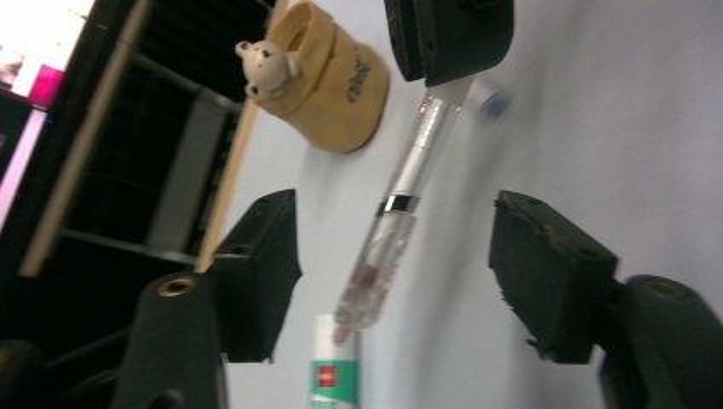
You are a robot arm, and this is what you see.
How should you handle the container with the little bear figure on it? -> Grip its body gently, avoiding the bear.
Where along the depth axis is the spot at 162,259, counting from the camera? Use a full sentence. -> The estimated depth of the spot at 162,259 from the camera is 1580 mm.
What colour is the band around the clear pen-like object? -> Black
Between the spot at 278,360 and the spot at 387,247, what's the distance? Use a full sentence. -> The segment joining the spot at 278,360 and the spot at 387,247 has a length of 195 mm.
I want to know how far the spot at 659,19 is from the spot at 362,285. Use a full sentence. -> Going straight from the spot at 659,19 to the spot at 362,285 covers 167 mm.
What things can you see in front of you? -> I can see a clear pen-like object, a container with a bear figure, a tube with a coloured label, and black gripper parts over a pale tabletop.
